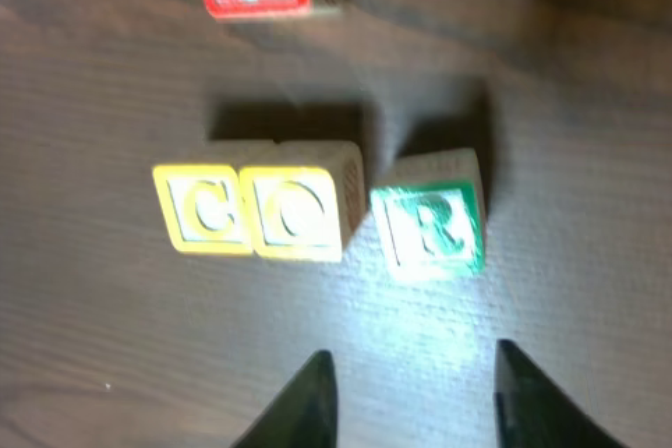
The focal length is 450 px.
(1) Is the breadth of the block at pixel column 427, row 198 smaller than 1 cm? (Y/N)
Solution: N
